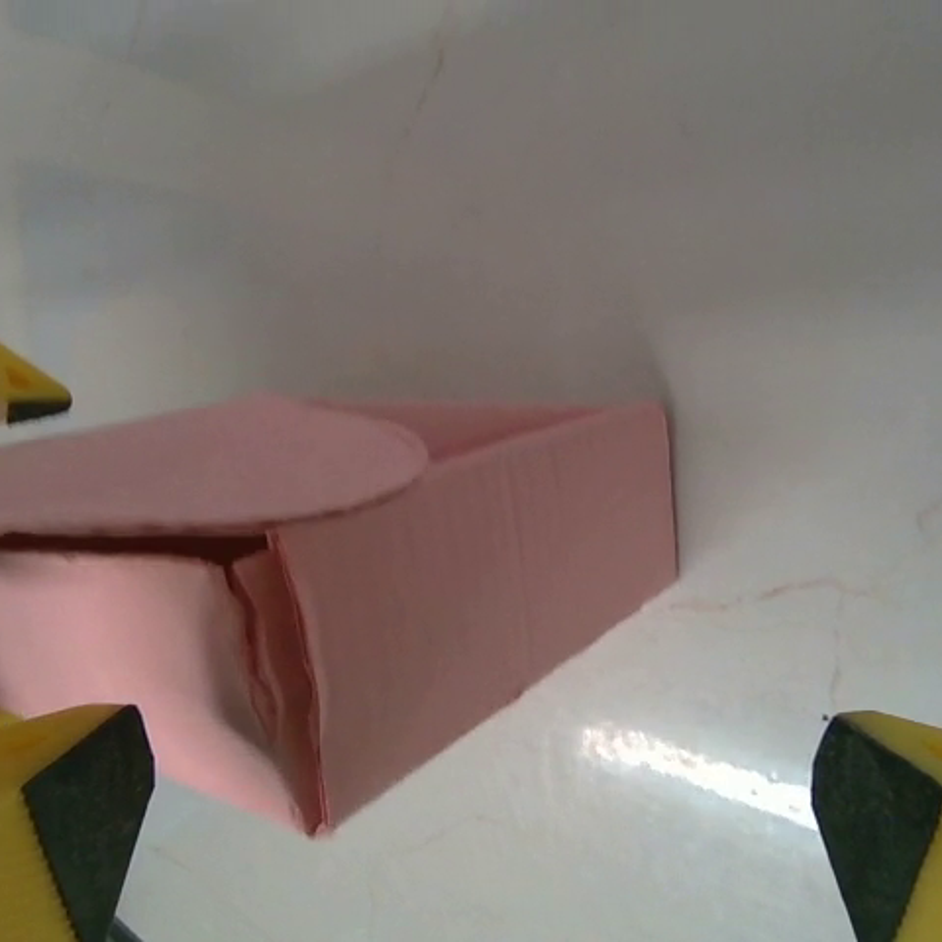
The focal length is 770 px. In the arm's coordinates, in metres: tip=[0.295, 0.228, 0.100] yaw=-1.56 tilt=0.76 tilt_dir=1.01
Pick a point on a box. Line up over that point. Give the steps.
Box: at (475, 570)
Going straight down, the gripper lands at: (742, 604)
Gap right in the image: about -0.016 m
Gap up in the image: about 0.016 m
Image right, in the arm's axes = (cos(yaw), sin(yaw)) = (cos(-1.56), sin(-1.56)) = (0.011, -1.000)
Image up, in the arm's axes = (-sin(yaw), cos(yaw)) = (1.000, 0.011)
Move = gap right * image right + gap up * image up = -0.016 * (0.011, -1.000) + 0.016 * (1.000, 0.011) = (0.016, 0.016) m
Goal = tip + move = (0.295, 0.228) + (0.016, 0.016) = (0.311, 0.244) m
Distance to move = sqrt(0.016^2 + 0.016^2) = 0.023 m
Lined up before moving (within 0.02 m)? 0.023 >= 0.02, so no
